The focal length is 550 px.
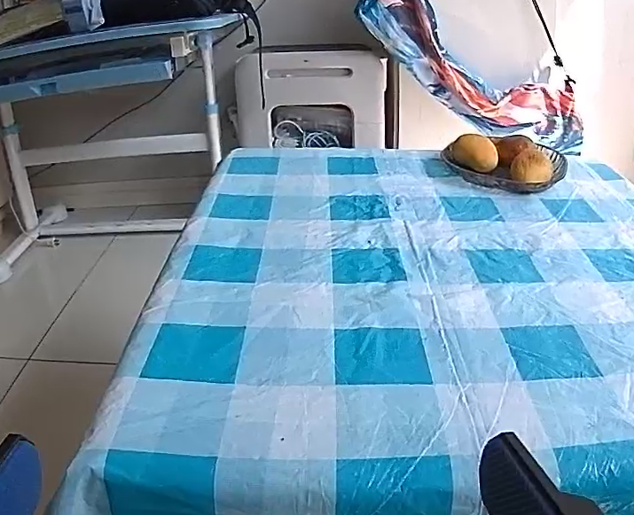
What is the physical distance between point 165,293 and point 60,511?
18.1 centimetres

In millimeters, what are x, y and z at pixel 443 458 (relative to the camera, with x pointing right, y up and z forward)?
(62, -95, 244)

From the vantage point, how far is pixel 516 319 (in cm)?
35.6

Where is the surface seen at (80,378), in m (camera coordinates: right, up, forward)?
(-0.447, -0.230, 0.952)

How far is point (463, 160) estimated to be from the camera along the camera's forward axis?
613mm

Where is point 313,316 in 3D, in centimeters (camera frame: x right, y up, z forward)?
(-0.2, -3.9, 36.2)

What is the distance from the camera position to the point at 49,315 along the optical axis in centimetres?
113.8

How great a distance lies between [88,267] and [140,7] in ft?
2.26

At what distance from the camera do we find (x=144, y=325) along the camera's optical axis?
1.138 feet

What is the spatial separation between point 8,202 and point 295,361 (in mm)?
1574

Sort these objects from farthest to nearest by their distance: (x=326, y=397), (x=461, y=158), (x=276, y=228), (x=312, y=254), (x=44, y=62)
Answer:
(x=44, y=62) → (x=461, y=158) → (x=276, y=228) → (x=312, y=254) → (x=326, y=397)

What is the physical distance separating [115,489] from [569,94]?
1.33m

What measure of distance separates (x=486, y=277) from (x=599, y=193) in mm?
258

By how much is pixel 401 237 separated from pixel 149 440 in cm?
28.4

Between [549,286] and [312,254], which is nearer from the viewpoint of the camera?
[549,286]

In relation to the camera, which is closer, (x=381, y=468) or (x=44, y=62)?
(x=381, y=468)

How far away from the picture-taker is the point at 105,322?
44.16 inches

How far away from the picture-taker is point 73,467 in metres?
0.24

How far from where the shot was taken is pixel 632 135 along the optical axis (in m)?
1.32

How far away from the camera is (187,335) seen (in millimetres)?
338

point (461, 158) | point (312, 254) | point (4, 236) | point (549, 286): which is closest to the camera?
point (549, 286)

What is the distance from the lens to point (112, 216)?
1570 mm

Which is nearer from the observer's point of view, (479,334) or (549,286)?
(479,334)
